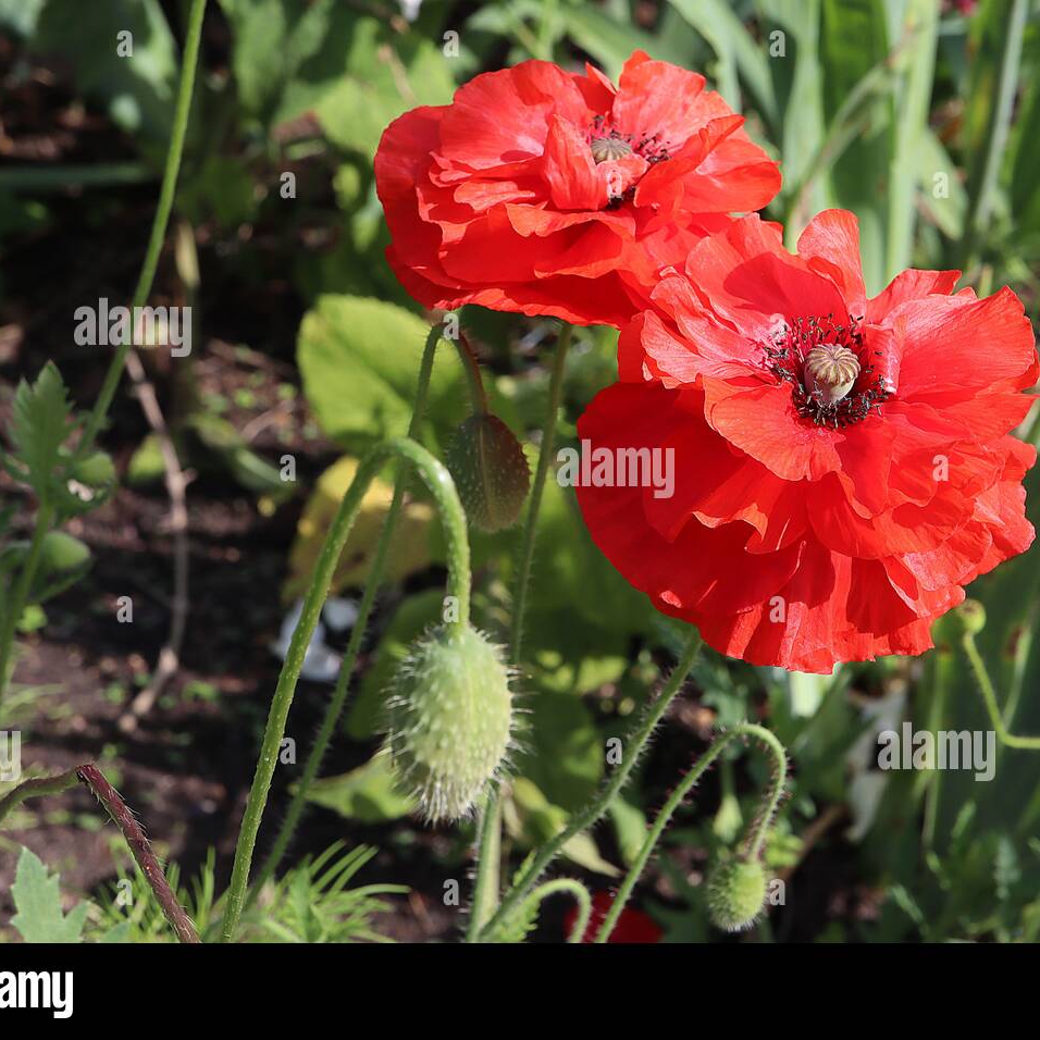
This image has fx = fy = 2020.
need distance the spot at pixel (32, 444) to the green seed capsule at (449, 719)
Use a full sentence.
The 3D distance between the spot at pixel (32, 444) and the green seed capsule at (449, 719) comes to 4.7 inches.
From this vantage point, how far off is the green seed capsule at (449, 719)? Use a full sentence.
The distance from the camera to the green seed capsule at (449, 719) is 11.1 inches.
depth of the red poppy flower at (809, 448)
Use a full sentence.
Looking through the camera, the red poppy flower at (809, 448) is about 11.2 inches away.
Depth of the spot at pixel (245, 551) from the viewer? Use a full sentence.
The spot at pixel (245, 551) lies at roughly 23.0 inches from the camera.
Which is at a greater distance from the camera, the spot at pixel (217, 671) or the spot at pixel (32, 444)? Use a full sentence.
Of the pair the spot at pixel (217, 671) and the spot at pixel (32, 444), the one farther out is the spot at pixel (217, 671).
depth of the dry stick at (178, 546)
Use a full sentence.
The dry stick at (178, 546) appears at a camera distance of 22.2 inches.
From this vantage point, how far off is the spot at pixel (840, 5)? Use a full sentence.
From where the picture was taken, the spot at pixel (840, 5) is about 19.5 inches away.
